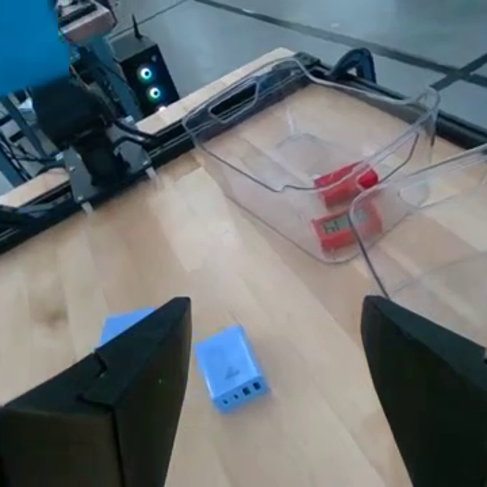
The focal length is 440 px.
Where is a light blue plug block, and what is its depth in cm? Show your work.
Location: (234, 378)
Edges: (215, 335), (244, 403)
Size in pixels = sqrt((244 - 215)^2 + (403 - 335)^2) = 74 px
Real size ≈ 6.2 cm
Distance from the camera = focal length * real size / size in pixels = 440 * 6.2 / 74 = 36.9 cm
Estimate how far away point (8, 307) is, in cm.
55.4
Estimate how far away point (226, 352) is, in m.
0.373
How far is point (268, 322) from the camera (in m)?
0.412
